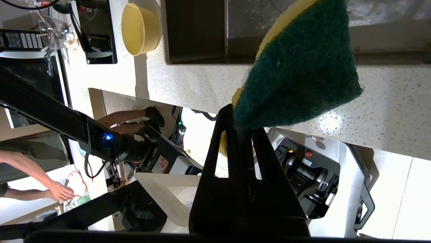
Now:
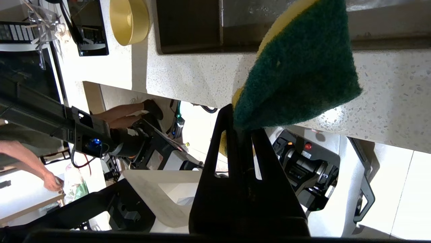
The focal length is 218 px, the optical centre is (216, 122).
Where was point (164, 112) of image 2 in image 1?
[165, 119]
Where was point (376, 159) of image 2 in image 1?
[375, 167]
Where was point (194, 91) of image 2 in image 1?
[201, 99]
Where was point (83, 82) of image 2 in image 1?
[89, 89]
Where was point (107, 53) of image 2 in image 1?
[115, 61]
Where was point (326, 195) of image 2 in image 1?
[327, 203]
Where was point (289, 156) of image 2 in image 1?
[289, 163]
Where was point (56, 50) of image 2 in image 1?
[64, 58]
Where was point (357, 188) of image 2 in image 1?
[357, 196]
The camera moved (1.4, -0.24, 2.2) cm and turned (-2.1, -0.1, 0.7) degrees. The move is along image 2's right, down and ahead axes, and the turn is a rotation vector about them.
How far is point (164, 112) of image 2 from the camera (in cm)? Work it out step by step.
Match in image 1: (165, 119)
Lens distortion: small
Corrected for the turn = (165, 119) rotated by (2.1, 0.1, -0.7) degrees = (165, 112)
Disparity in x = 165 - 164 = 1 px, too small to triangulate
Estimated depth ≈ 213.0 cm
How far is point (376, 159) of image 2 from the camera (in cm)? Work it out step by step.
Match in image 1: (375, 167)
Lens distortion: small
Corrected for the turn = (375, 167) rotated by (2.1, 0.1, -0.7) degrees = (375, 157)
Disparity in y = 157 - 159 = -2 px, too small to triangulate
Estimated depth ≈ 100.2 cm
